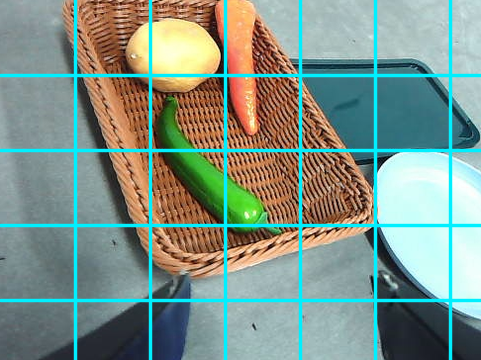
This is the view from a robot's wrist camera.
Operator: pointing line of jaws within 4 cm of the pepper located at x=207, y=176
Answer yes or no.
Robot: no
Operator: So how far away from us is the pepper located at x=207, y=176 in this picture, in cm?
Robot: 35.0 cm
